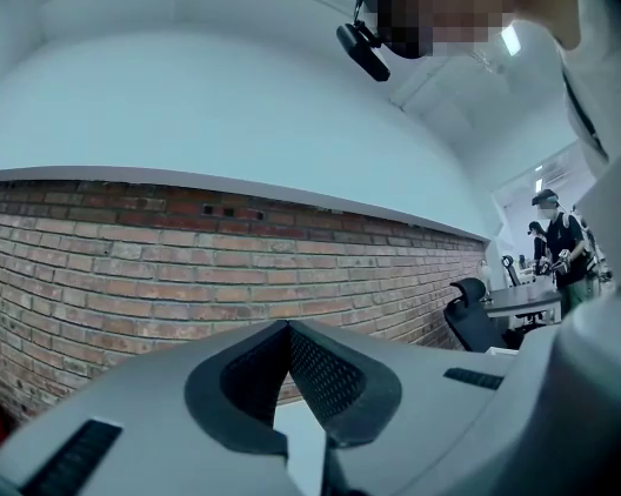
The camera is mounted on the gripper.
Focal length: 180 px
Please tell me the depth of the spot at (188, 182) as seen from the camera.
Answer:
48.8 centimeters.
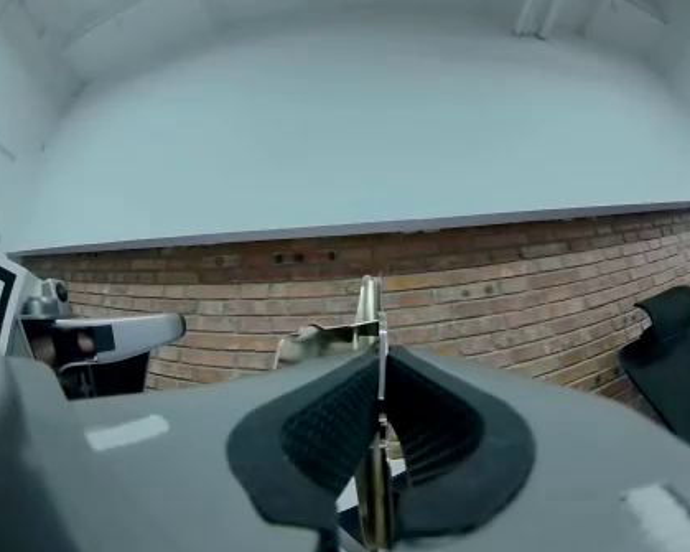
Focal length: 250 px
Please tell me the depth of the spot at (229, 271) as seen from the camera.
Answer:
94.9 centimeters.
